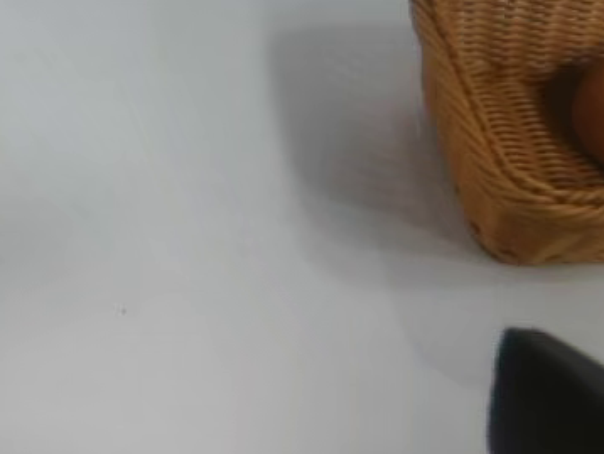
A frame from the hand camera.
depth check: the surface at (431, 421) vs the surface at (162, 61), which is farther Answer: the surface at (162, 61)
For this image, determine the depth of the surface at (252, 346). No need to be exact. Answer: 15 inches
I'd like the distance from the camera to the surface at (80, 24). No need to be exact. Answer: 20 inches
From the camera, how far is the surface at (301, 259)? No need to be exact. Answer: 17 inches
